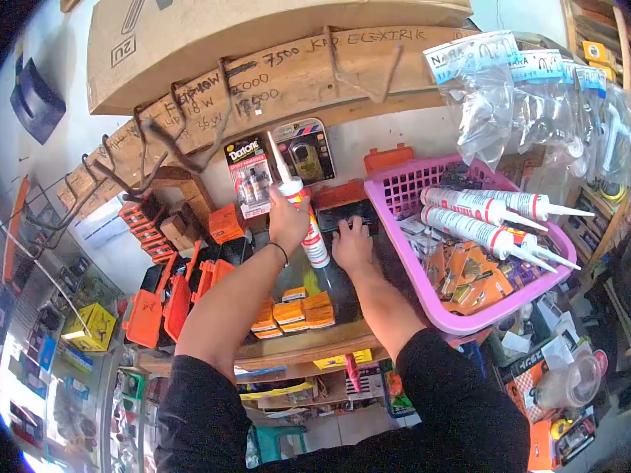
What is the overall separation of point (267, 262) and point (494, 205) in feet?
1.326

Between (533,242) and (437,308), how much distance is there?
230mm

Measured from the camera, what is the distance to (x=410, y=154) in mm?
617

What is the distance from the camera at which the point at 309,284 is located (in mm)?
729

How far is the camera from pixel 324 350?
1.407ft

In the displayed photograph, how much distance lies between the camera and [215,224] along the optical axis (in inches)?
25.03

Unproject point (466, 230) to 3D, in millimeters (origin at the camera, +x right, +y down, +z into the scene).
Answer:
(267, -12, 372)

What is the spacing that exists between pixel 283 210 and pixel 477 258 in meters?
0.325

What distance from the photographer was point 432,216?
0.461 m

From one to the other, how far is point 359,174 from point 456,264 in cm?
41.5

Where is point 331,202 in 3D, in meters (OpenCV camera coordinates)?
(0.043, -0.091, 0.640)

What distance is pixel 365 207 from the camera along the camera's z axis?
0.611 meters

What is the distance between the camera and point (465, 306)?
0.927 feet

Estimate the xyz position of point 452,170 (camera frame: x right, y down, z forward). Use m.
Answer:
(0.343, -0.169, 0.527)

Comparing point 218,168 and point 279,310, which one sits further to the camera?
point 218,168

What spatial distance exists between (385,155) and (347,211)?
0.646 feet

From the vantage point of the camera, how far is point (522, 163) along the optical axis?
60.4 cm

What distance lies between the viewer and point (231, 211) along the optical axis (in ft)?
2.061

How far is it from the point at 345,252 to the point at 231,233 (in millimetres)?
310
